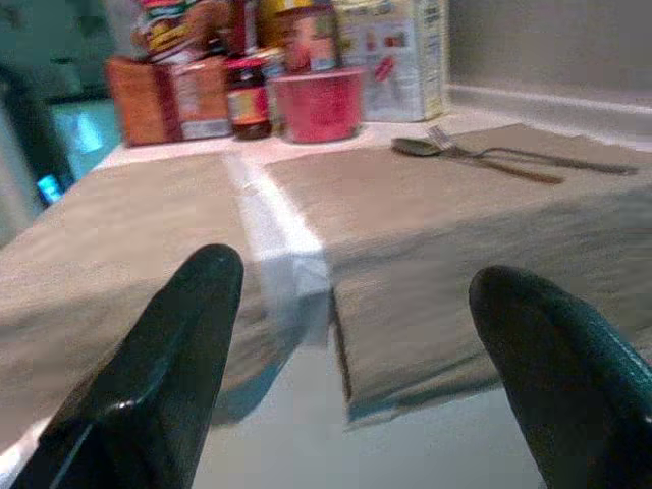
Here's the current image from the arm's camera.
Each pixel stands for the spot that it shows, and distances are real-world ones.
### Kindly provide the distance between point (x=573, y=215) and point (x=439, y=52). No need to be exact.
382 mm

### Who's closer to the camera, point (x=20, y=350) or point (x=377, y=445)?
point (x=20, y=350)

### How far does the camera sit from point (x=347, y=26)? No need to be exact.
591 mm

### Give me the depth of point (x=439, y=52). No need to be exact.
589 mm

